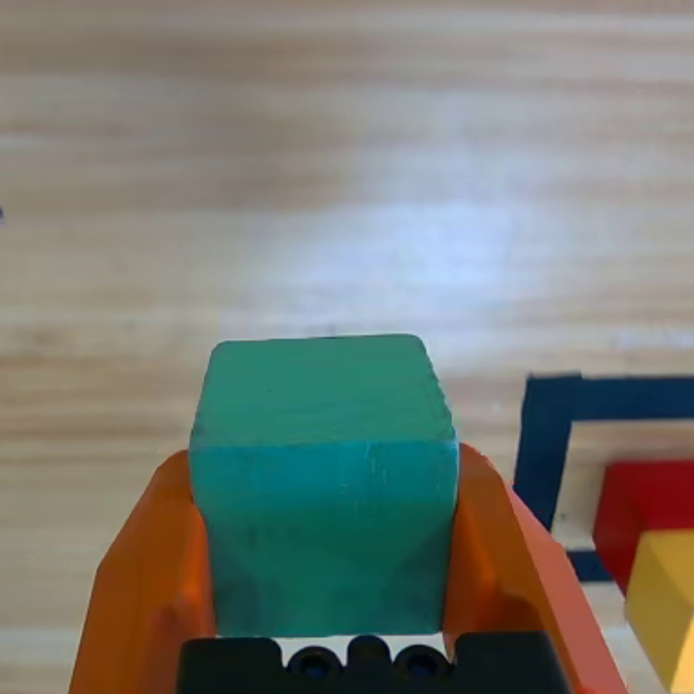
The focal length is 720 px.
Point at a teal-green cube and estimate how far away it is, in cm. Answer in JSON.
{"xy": [323, 452], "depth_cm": 11.1}
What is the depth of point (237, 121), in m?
0.229
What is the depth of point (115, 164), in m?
0.236
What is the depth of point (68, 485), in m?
0.299
